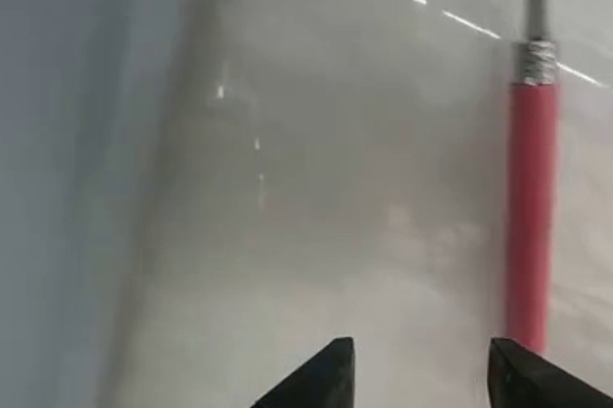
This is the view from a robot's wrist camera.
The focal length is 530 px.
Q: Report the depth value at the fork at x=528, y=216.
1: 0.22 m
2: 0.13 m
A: 2
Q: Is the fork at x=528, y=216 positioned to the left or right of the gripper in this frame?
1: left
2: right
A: 2
